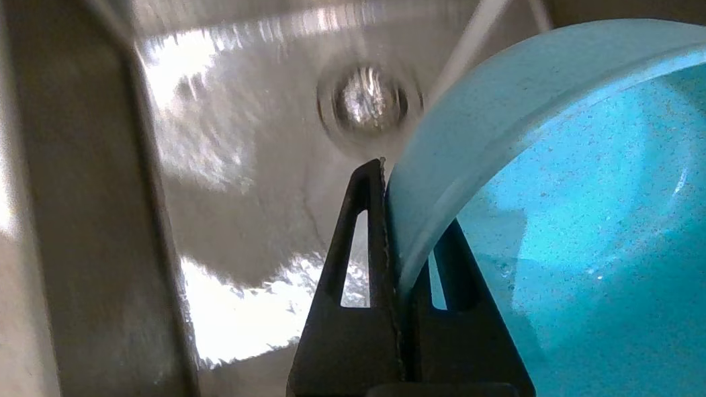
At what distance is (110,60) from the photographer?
1.239 ft

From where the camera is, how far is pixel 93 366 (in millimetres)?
238

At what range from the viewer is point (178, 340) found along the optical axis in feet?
1.271

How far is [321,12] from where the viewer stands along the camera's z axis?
46.3 cm

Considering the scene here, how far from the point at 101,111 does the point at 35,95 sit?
0.312 ft

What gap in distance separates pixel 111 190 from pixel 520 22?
0.454 metres

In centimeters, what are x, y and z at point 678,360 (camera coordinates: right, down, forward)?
(10.6, 5.3, 14.3)

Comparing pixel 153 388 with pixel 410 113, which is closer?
pixel 153 388

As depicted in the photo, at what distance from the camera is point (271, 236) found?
43.2cm

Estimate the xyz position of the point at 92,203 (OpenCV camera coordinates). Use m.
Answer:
(-0.173, 0.004, 0.285)

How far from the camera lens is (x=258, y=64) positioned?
0.448 meters

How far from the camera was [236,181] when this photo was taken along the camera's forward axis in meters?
0.432

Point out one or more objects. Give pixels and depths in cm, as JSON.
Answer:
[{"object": "round drain strainer", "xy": [371, 101], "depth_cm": 46.3}]

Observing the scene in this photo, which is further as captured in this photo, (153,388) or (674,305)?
(153,388)

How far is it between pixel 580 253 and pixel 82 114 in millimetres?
314

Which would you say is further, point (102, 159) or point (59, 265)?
point (102, 159)

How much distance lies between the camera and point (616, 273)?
16.1 cm

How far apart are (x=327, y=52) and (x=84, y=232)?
297mm
